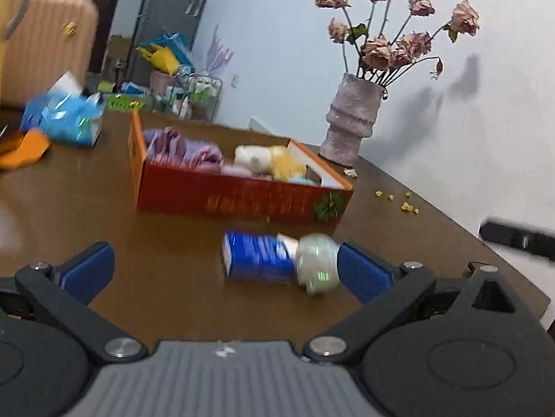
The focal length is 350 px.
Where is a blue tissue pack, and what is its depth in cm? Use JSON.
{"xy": [250, 257], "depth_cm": 36.2}
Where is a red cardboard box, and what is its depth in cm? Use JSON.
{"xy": [161, 189], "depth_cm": 42.2}
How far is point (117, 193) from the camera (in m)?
0.45
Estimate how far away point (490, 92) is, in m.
0.70
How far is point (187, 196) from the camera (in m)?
0.44
